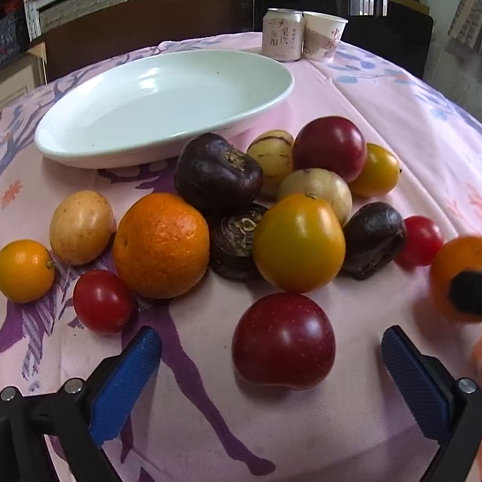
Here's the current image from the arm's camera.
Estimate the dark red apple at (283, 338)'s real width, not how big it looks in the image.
36 mm
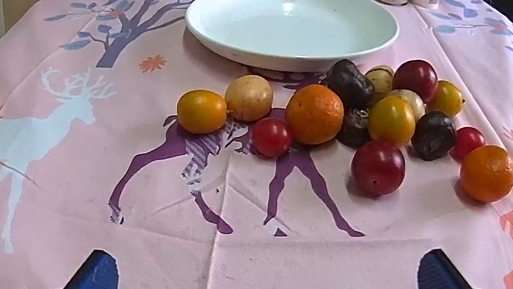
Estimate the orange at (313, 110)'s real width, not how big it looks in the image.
44 mm
